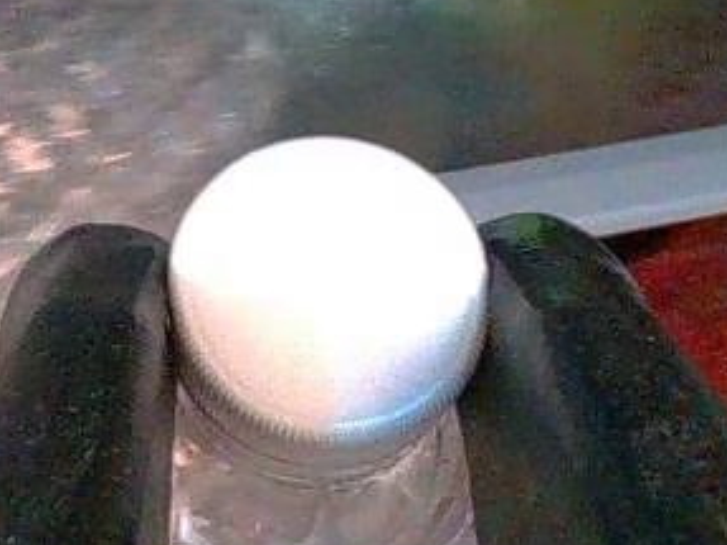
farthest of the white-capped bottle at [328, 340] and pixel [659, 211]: Pixel [659, 211]
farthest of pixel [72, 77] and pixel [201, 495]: Pixel [72, 77]
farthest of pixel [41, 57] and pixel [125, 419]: Pixel [41, 57]
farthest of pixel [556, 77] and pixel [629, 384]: Pixel [556, 77]
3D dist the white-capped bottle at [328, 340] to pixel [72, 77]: 11.0 cm
